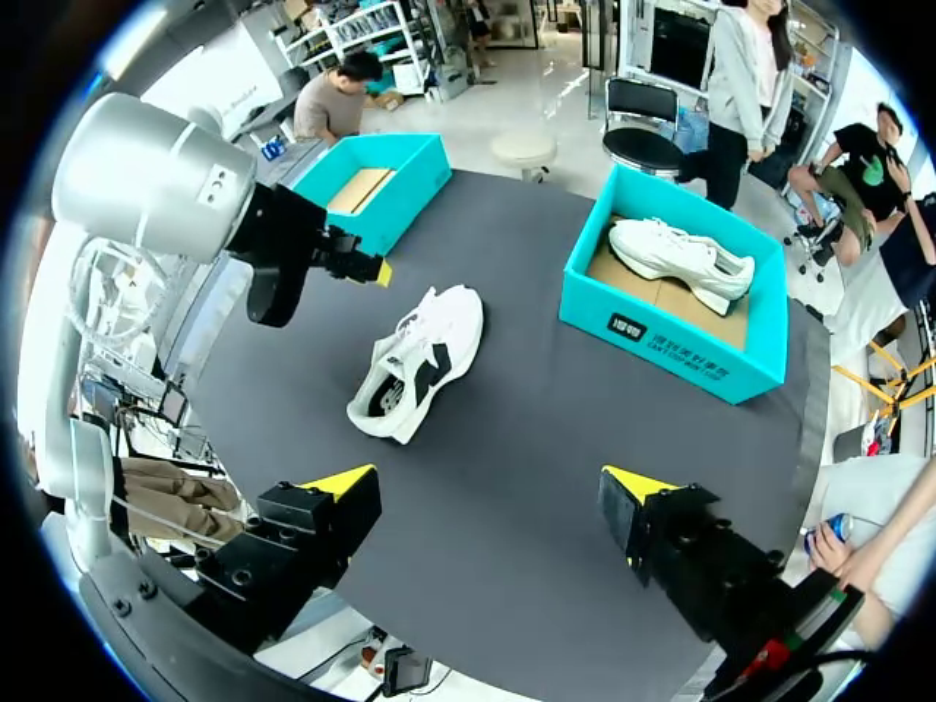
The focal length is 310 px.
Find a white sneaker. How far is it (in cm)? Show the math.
Pixel: (430, 350)
Endpoints: (388, 336), (445, 383)
Size in pixels = sqrt((445 - 388)^2 + (383 - 336)^2) = 74 px
Physical size ≈ 11.5 cm
Depth = focal length * physical size / size in pixels = 310 * 11.5 / 74 = 48.2 cm
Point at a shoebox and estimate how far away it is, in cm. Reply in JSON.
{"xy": [733, 354], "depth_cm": 32.1}
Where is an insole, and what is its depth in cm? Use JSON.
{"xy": [388, 395], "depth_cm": 47.5}
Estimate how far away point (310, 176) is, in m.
0.647
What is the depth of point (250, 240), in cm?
17.2
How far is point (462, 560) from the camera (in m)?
0.412
